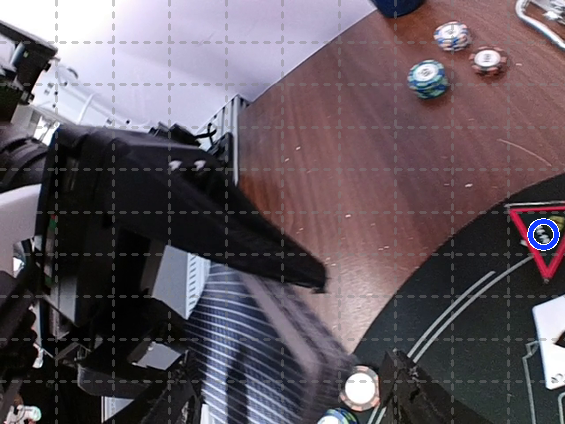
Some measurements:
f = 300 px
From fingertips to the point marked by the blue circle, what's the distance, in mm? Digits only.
205

